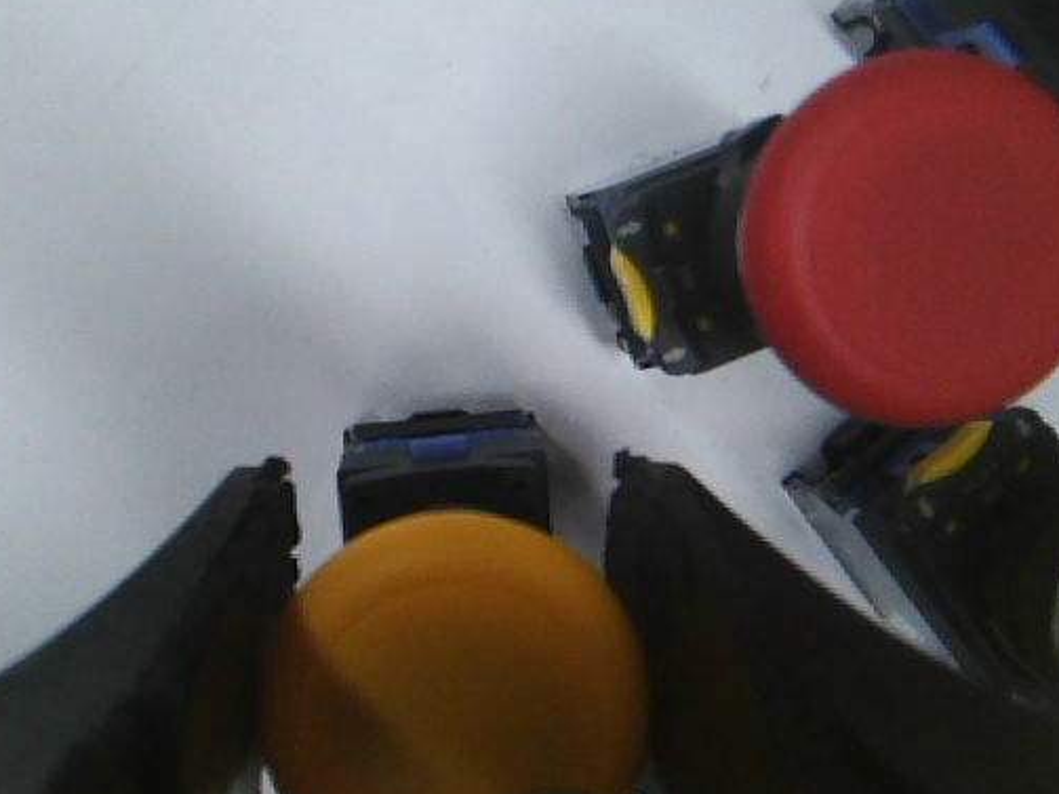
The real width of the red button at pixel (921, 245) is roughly 1.5 inches.
